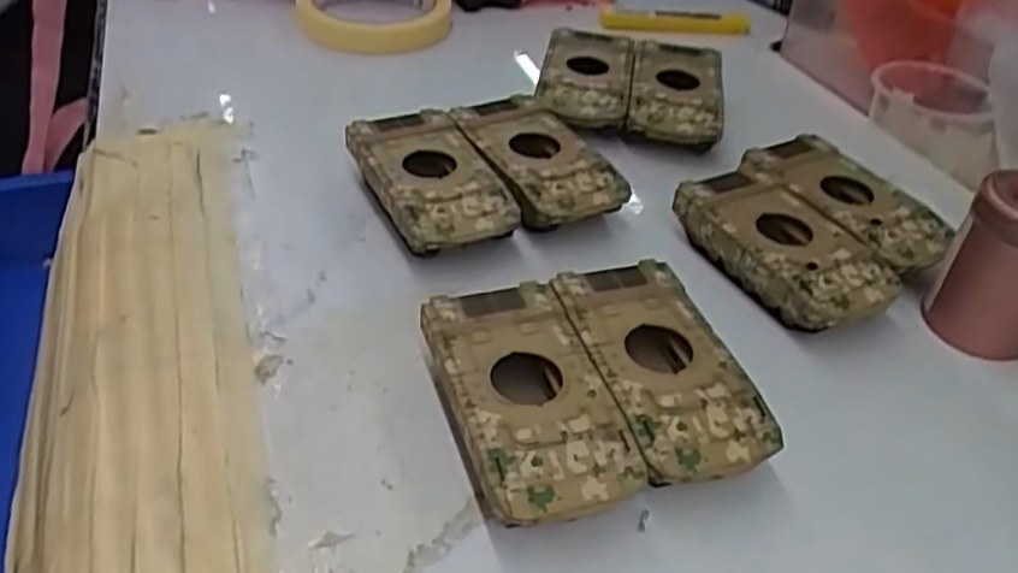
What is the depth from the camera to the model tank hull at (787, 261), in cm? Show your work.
Edges: (695, 181), (860, 319)
Real span across the view ≈ 9.3 cm
Span in pixels = √((860 - 695)² + (319 - 181)²) = 215 px
Focal length ≈ 850 px
Distance = focal length · real span / span in pixels = 850 · 9.3 / 215 = 36.8 cm
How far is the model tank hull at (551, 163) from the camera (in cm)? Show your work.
Edges: (449, 111), (630, 197)
Real span across the view ≈ 9.6 cm
Span in pixels = √((630 - 449)² + (197 - 111)²) = 200 px
Distance = focal length · real span / span in pixels = 850 · 9.6 / 200 = 40.8 cm
